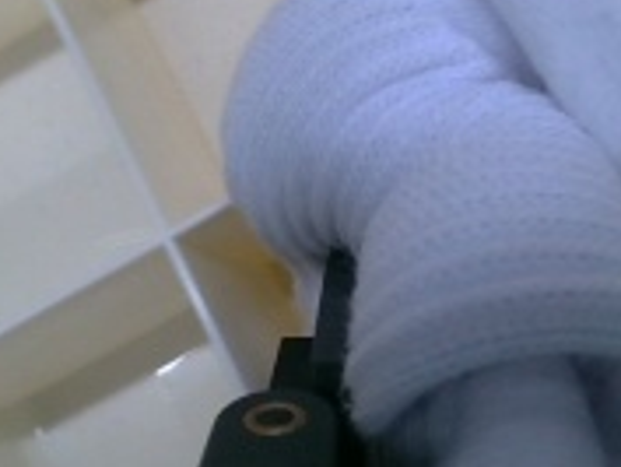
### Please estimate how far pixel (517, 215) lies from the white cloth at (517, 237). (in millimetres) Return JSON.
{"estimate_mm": 2}

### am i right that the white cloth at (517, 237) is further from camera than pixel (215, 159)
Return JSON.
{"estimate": false}

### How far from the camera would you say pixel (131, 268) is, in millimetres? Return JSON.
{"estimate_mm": 98}

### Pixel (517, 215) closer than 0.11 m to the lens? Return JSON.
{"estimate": true}

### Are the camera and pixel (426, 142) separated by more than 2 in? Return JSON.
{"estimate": true}

